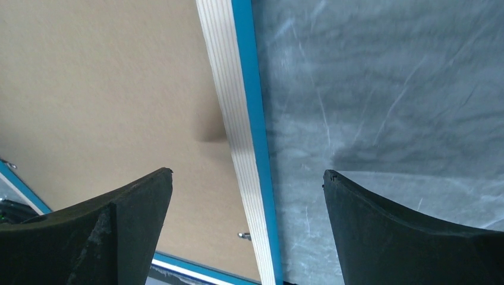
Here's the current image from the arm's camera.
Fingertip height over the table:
0.8 inches
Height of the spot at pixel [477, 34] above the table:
0.0 inches
